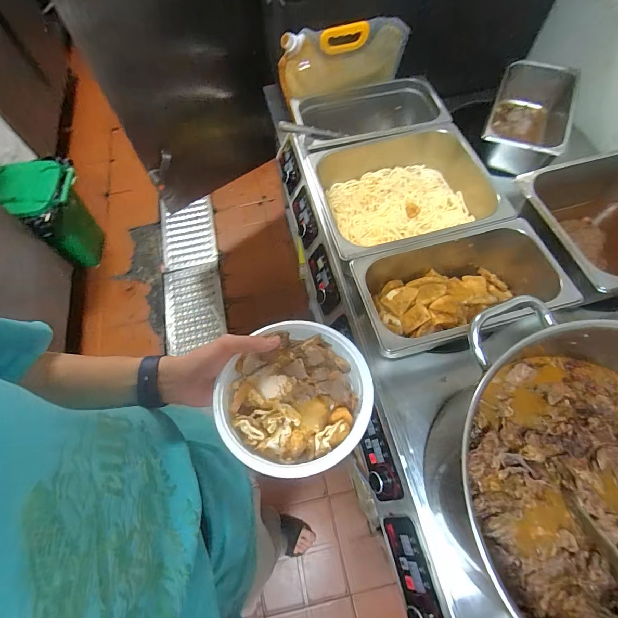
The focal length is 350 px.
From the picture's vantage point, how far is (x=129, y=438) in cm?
31.3

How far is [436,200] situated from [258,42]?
3.671ft

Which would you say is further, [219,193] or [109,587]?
[219,193]

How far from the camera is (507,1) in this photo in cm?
79.1

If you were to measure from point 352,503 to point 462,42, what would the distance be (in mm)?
1489

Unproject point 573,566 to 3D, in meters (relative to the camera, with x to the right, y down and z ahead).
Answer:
(0.299, 0.291, 0.410)

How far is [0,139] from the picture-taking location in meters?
1.606

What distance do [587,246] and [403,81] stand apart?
53.3cm

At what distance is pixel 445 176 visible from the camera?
0.750 meters

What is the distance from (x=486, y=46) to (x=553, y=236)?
0.639 meters

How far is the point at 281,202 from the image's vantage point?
1982 millimetres

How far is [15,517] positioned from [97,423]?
96mm

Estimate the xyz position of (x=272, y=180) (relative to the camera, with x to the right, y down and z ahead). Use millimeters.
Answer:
(-214, -760, 2002)

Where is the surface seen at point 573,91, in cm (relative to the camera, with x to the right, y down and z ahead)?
(66.4, -55.0, 87.2)

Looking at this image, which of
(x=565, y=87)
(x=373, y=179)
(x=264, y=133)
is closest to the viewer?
(x=373, y=179)

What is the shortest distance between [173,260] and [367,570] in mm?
1641

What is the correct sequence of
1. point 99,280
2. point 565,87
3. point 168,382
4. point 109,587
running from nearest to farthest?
point 109,587 < point 168,382 < point 565,87 < point 99,280

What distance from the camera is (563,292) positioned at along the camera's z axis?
529 millimetres

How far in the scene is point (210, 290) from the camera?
177.2 centimetres

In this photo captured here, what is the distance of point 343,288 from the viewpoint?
2.341 feet

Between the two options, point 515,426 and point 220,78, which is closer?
point 515,426

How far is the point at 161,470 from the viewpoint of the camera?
35.0cm

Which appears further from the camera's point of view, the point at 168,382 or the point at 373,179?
the point at 373,179
